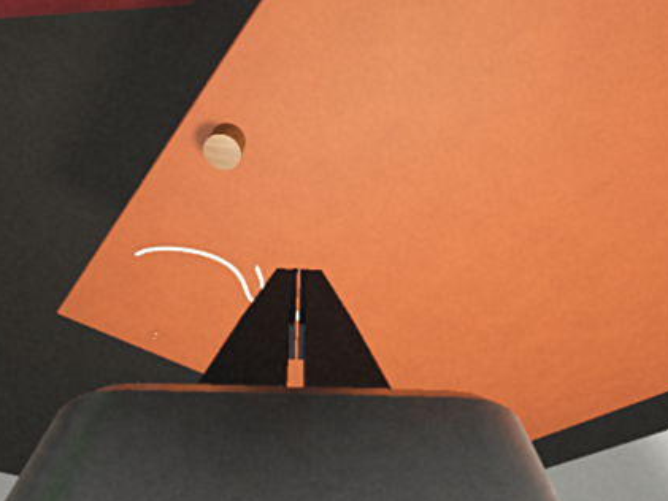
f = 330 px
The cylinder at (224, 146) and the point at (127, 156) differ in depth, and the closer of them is the cylinder at (224, 146).
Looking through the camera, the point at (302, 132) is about 39.4 cm away.
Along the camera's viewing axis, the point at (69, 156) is 128.6 cm out.
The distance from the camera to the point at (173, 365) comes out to 222.3 cm.
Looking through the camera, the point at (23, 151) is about 125.5 cm away.
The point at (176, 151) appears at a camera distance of 39.3 cm.
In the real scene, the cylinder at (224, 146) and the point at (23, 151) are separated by 149.8 cm, point to point.
